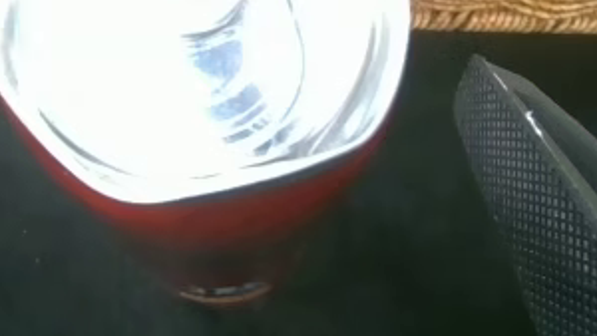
Roughly how far is the red soda can at pixel (190, 100) from the spot at (134, 28) in the actual scene?
(A) 1.2 centimeters
(B) 2.3 centimeters
(A) 1.2 centimeters
Of the spot at (134, 28) and the spot at (450, 58), which one is farther from the camera?
(A) the spot at (450, 58)
(B) the spot at (134, 28)
(A) the spot at (450, 58)
The spot at (516, 297) to the spot at (438, 160), how far?
(A) 2.2 centimeters
(B) 4.8 centimeters
(B) 4.8 centimeters
Can you measure the spot at (450, 58) to the spot at (446, 94)? Give it in centimetres.
1.4 centimeters.
What is the distance between the spot at (321, 265) and the spot at (102, 333), measured point to point?
(A) 7.4 centimeters
(B) 5.2 centimeters
(C) 3.7 centimeters
(A) 7.4 centimeters
How far is the red soda can at pixel (190, 100) from me, looking through this camera?
(A) 7.9 centimeters
(B) 14.5 centimeters
(C) 26.6 centimeters
(A) 7.9 centimeters
what is distance of the spot at (438, 160) to the camera
(A) 15.7 centimeters
(B) 23.0 centimeters
(B) 23.0 centimeters
